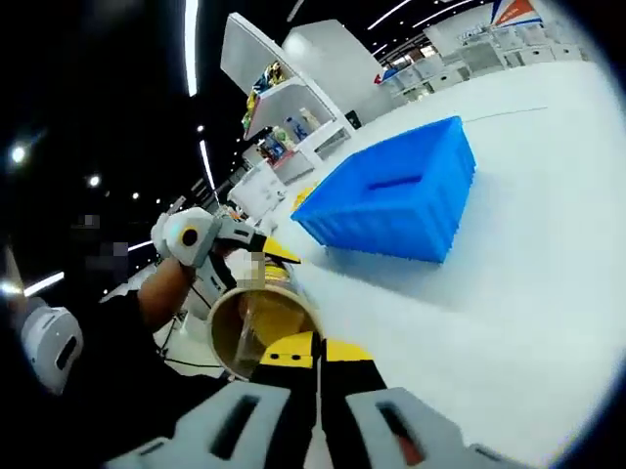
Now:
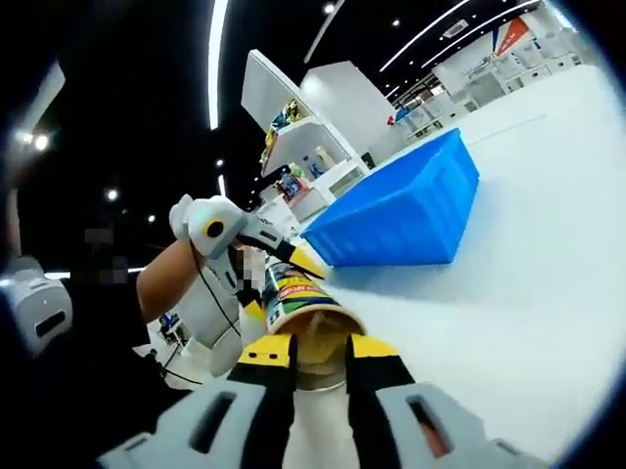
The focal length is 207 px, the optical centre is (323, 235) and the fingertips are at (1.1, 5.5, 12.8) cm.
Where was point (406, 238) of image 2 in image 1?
[399, 235]
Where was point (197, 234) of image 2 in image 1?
[174, 246]
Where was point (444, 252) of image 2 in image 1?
[437, 254]
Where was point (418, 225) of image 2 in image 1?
[412, 228]
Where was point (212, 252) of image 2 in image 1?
[195, 261]
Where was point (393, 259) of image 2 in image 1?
[385, 249]
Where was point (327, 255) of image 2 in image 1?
[317, 235]
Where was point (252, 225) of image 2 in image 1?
[226, 226]
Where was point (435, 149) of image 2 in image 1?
[433, 141]
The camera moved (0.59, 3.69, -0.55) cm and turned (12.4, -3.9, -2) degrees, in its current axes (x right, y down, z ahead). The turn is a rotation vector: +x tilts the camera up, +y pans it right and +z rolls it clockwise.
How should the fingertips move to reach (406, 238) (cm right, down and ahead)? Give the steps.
Match in image 1: (399, 235)
Lens distortion: small
With the camera's turn undone = (399, 235) rotated by (-12.4, 3.9, 2) degrees = (417, 284)
Shift in y = 284 - 238 = 46 px
Pixels from centre = 284 - 235 = 49 px
Depth = (focal length * move down - pixels from centre * move ahead) / shift = (207 * 3.69 - 49 * (-0.55)) / 46 = (763.83 - (-26.95)) / 46 = 790.78 / 46 = 17.2 cm
Right of the camera ≈ 7.3 cm
Down from the camera ≈ 0.3 cm
Offset = (right, down, depth) - fingertips = (7.3, 0.3, 17.2) - (1.1, 5.5, 12.8) = (6.2, -5.2, 4.4) cm
Would closing now pinch that exact spot? no
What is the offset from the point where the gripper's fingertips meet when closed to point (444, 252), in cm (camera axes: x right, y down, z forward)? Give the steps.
Match in image 1: (437, 254)
Lens distortion: significant, but it mostly cancels in the depth
With the camera's turn undone = (437, 254) rotated by (-12.4, 3.9, 2) degrees = (461, 307)
Shift in y = 307 - 252 = 55 px
Pixels from centre = 307 - 235 = 72 px
Depth = (focal length * move down - pixels from centre * move ahead) / shift = (207 * 3.69 - 72 * (-0.55)) / 55 = (763.83 - (-39.6)) / 55 = 803.43 / 55 = 14.6 cm
Right of the camera ≈ 9.8 cm
Down from the camera ≈ 1.4 cm
Offset = (right, down, depth) - fingertips = (9.8, 1.4, 14.6) - (1.1, 5.5, 12.8) = (8.7, -4.1, 1.8) cm
Would closing now pinch that exact spot? no
